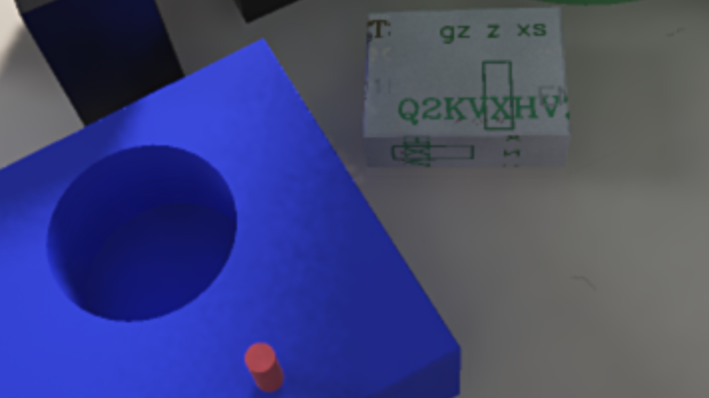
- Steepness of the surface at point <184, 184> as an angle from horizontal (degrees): 90
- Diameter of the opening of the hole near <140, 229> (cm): 4.7
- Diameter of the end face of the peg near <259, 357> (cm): 0.6
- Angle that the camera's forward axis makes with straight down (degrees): 28
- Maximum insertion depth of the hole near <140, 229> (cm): 3.2
